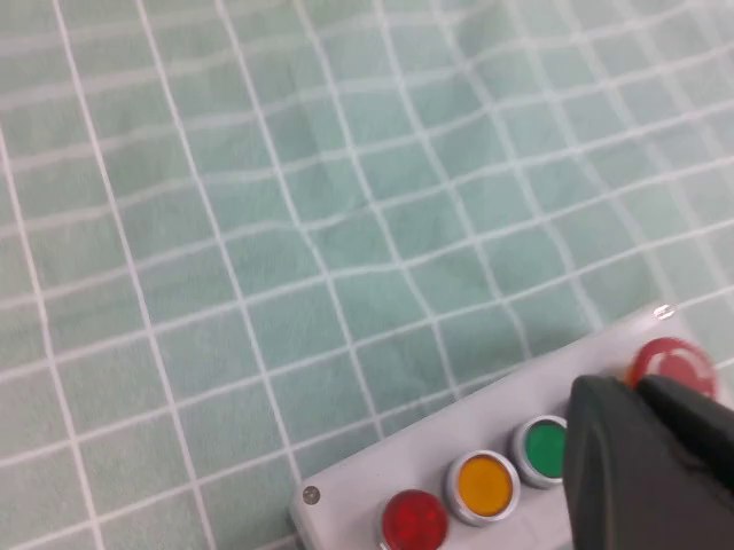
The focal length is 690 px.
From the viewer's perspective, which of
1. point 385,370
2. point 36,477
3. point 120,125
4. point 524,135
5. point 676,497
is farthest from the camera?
point 524,135

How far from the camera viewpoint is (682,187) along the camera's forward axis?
17.55 inches

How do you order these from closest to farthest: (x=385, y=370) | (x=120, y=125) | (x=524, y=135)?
(x=385, y=370) < (x=120, y=125) < (x=524, y=135)

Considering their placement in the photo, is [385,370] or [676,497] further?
[385,370]

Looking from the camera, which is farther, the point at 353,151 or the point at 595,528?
the point at 353,151

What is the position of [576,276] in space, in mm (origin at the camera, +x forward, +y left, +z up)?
(409, -127, 4)

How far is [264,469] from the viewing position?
13.50 inches

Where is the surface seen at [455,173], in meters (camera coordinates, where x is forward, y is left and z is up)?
(0.423, -0.059, 0.067)

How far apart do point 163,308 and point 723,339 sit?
31.5 cm

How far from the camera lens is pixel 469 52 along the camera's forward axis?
1.507 feet

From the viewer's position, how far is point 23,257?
1.196 ft

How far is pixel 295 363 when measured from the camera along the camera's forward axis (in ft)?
1.192

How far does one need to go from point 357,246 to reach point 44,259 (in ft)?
0.544

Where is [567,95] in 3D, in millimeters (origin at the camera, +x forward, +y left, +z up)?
(461, -137, 124)

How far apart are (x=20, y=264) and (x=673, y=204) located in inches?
15.04

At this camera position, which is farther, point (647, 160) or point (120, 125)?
point (647, 160)

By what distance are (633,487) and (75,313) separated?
0.327 metres

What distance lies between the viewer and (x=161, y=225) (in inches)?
14.98

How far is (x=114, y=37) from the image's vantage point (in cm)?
42.2

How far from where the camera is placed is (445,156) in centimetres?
42.7

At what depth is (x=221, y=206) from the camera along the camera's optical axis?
1.278 ft

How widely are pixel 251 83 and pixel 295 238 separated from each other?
0.107 meters

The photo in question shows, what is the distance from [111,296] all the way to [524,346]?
0.223 metres
